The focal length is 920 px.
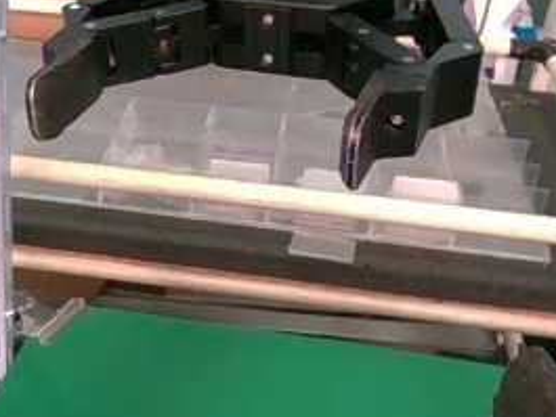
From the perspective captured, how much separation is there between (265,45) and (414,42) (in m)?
0.054

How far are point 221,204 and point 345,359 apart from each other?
0.303 metres

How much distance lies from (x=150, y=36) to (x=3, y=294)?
1.397 feet

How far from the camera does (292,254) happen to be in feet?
3.272

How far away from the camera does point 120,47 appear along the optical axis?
1.092 ft

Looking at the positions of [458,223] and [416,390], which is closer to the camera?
[416,390]

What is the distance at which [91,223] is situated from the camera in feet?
3.279

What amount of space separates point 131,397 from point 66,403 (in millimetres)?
51

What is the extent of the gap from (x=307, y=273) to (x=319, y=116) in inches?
11.87

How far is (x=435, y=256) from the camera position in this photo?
3.316 ft

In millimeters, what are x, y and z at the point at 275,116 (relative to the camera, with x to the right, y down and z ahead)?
(-8, -116, 1211)

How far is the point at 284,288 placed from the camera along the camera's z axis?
99.8 cm

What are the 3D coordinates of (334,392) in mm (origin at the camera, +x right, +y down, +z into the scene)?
(44, 150, 737)

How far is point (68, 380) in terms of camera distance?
0.704 metres

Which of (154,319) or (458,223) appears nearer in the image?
(154,319)

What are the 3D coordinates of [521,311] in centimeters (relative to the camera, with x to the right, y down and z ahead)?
(25.4, 11.2, 100.3)

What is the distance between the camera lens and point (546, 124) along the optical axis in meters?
1.323

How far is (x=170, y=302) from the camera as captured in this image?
1037 millimetres

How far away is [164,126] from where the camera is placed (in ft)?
3.742

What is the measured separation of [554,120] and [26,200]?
74.1cm
